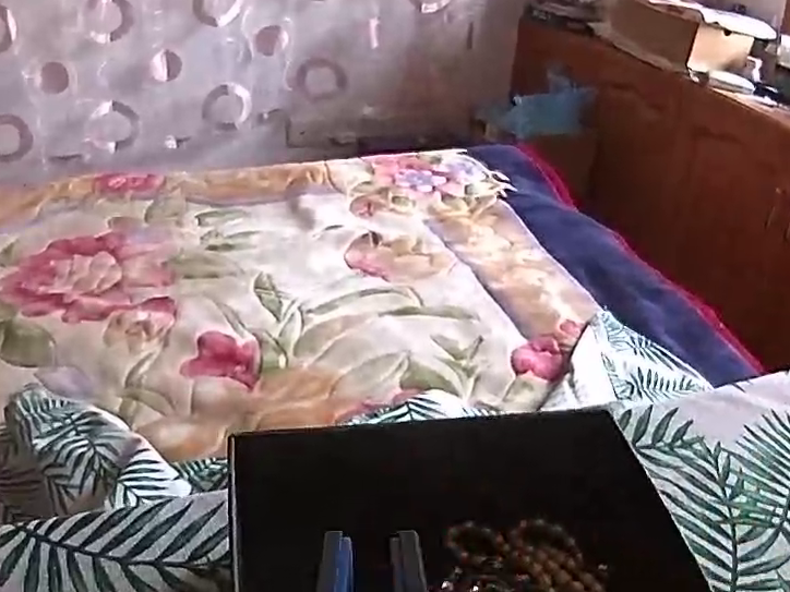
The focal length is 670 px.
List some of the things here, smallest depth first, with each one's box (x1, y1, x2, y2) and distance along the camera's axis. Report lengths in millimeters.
1. wooden cabinet: [657, 122, 790, 357]; 1364 mm
2. wooden cabinet: [588, 85, 689, 269]; 1613 mm
3. blue plastic bag: [486, 69, 597, 141]; 1682 mm

